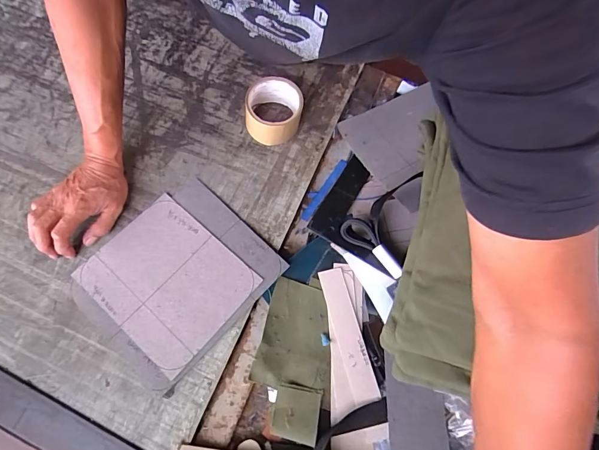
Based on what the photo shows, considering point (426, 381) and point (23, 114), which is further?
point (23, 114)

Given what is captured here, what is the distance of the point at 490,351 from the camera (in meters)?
0.286

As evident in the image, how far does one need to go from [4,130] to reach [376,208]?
1.884 ft

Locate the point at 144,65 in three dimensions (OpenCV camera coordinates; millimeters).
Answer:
(-265, -272, 589)

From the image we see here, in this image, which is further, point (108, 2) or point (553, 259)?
point (108, 2)

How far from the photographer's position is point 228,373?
438 mm

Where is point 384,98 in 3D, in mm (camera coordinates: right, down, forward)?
(145, -223, 652)

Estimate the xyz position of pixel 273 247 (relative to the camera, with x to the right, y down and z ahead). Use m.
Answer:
(-0.037, 0.031, 0.493)

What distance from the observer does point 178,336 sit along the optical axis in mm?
431

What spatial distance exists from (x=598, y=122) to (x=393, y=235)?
324mm

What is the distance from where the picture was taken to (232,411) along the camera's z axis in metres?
0.423

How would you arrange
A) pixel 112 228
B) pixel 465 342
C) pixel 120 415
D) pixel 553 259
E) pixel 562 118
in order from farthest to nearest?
pixel 112 228 → pixel 120 415 → pixel 465 342 → pixel 553 259 → pixel 562 118

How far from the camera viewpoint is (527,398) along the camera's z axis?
0.876ft

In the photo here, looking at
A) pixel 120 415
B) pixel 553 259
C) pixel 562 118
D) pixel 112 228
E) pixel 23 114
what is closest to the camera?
pixel 562 118

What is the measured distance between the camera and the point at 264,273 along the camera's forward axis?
47.0 cm

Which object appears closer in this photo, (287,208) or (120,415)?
(120,415)

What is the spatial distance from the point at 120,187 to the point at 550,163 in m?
0.460

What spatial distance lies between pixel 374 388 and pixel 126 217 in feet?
1.295

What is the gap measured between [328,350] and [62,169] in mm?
458

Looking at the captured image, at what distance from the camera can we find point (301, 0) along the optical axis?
27.0 centimetres

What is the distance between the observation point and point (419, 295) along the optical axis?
0.374m

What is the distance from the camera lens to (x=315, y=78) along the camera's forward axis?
61.9 cm

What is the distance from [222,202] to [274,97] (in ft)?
0.650
